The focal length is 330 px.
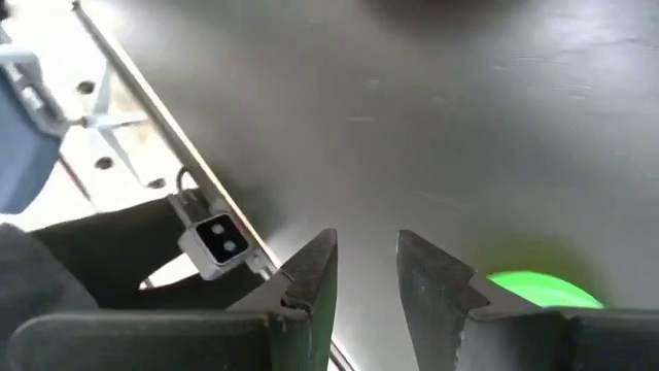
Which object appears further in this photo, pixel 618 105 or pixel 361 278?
pixel 361 278

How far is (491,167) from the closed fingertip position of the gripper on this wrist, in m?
0.164

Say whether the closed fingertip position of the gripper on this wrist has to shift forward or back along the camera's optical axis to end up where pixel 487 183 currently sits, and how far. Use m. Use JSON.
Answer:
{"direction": "forward", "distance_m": 0.128}

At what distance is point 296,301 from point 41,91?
1630 millimetres

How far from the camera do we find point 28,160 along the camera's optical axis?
116.5cm

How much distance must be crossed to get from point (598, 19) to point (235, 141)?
0.988ft

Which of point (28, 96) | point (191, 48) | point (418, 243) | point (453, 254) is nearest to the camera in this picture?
point (418, 243)

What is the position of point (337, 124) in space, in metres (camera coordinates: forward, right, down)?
(0.287, 0.005, -0.054)

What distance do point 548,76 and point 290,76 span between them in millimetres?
198

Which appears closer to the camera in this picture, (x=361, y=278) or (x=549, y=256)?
(x=549, y=256)

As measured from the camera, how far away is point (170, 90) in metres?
0.378

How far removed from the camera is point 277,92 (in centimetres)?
31.1

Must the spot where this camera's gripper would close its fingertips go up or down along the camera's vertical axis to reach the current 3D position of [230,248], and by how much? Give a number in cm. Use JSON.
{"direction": "down", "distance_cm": 4.0}

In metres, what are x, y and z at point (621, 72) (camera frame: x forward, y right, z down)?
(0.191, 0.167, -0.066)

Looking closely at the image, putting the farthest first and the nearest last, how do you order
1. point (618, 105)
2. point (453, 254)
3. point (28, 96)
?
point (28, 96) > point (453, 254) > point (618, 105)

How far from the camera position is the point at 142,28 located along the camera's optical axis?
1.257ft

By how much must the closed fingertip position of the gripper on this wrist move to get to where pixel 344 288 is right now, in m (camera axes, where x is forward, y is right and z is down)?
(0.203, 0.002, 0.076)

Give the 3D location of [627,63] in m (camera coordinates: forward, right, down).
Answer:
(0.189, 0.169, -0.070)

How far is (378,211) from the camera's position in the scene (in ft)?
0.926

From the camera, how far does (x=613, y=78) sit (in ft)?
0.634

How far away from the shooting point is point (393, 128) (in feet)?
0.864

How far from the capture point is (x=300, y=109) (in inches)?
11.90

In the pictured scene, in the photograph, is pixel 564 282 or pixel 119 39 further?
pixel 119 39

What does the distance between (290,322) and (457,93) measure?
0.226 m

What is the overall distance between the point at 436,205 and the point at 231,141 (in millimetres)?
215

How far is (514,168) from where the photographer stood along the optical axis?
227mm

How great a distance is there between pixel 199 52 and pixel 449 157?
27.5 centimetres
